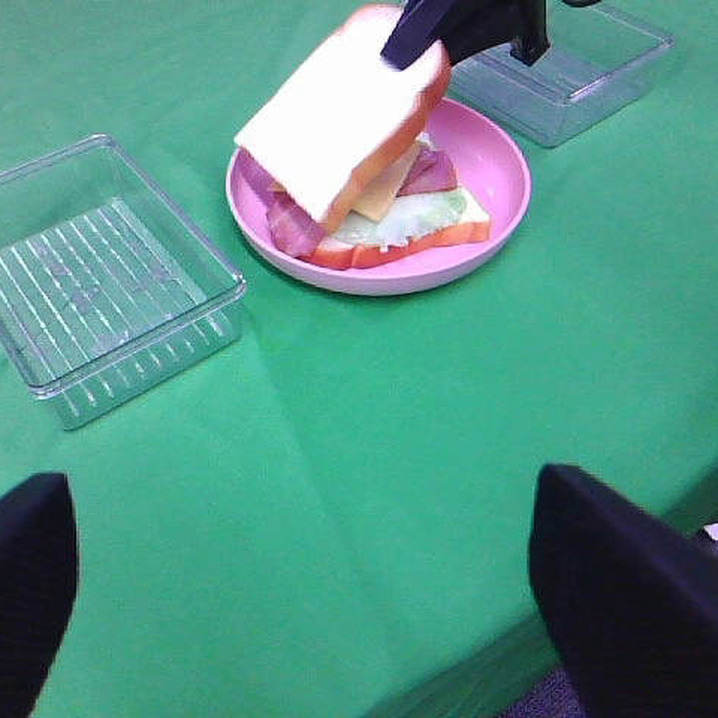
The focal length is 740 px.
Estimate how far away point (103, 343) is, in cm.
46.2
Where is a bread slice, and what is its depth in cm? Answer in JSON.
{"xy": [344, 115], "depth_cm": 44.8}
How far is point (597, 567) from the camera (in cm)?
9.9
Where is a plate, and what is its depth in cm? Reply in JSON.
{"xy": [488, 157], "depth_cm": 53.9}
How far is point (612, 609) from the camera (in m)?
0.10
